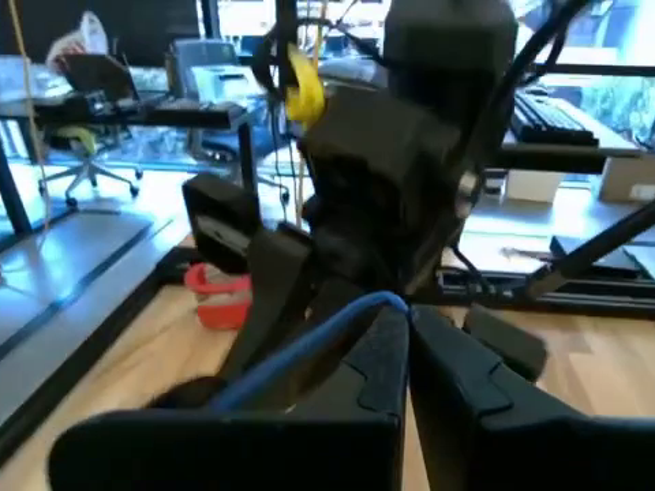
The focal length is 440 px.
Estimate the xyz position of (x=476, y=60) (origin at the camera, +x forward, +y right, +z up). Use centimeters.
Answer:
(19.5, 6.7, 8.3)

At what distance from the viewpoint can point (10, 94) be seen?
2.221 meters

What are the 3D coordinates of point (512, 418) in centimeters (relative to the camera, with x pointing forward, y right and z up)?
(5.3, 2.3, -2.1)

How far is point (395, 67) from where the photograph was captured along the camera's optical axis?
8.30 inches

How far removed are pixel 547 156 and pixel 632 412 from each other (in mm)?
604

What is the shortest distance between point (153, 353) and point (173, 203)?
9.695 feet

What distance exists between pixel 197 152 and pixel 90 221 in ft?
2.737

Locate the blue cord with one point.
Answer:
[380, 298]

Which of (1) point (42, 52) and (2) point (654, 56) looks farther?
(1) point (42, 52)

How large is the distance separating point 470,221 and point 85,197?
2774 millimetres

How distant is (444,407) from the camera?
0.067m

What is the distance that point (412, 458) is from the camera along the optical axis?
0.393m

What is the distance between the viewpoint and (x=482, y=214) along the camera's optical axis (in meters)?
2.904

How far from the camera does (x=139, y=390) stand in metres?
0.477

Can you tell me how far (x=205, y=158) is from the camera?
3122 millimetres

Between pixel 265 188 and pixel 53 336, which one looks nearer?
pixel 53 336

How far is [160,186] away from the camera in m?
3.561

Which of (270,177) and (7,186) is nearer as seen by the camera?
(7,186)
